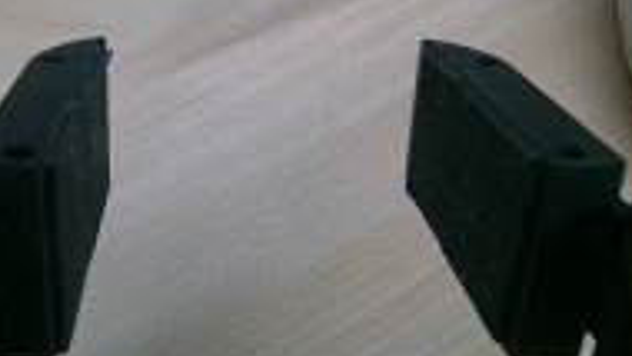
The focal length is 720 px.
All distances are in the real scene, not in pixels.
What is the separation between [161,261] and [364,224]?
43 millimetres

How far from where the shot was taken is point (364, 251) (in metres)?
0.153

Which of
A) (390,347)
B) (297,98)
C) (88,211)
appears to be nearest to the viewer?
(88,211)

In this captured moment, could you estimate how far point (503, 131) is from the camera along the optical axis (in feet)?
0.276

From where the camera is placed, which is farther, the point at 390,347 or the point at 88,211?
the point at 390,347

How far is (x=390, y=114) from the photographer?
0.171 m

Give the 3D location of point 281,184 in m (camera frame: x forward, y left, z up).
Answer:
(0.156, 0.008, -0.001)

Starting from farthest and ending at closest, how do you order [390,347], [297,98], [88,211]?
[297,98] > [390,347] > [88,211]

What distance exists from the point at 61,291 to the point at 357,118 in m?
0.101

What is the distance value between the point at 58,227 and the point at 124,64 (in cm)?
9.3

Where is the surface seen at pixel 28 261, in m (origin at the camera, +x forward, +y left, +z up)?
(0.075, 0.031, -0.009)

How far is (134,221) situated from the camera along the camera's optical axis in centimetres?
14.4

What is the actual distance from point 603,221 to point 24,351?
0.064 m

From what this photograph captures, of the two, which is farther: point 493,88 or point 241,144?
point 241,144

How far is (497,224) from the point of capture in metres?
0.087

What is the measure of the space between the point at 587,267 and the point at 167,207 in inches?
3.41

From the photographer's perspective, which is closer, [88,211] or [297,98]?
[88,211]

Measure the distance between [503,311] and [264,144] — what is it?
0.081 meters

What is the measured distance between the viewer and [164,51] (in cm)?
16.5

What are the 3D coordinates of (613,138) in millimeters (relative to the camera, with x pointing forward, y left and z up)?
(183, -70, 10)

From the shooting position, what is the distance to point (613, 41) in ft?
0.653

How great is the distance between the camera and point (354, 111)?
0.555ft

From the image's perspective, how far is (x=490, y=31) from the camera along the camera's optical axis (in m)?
0.191
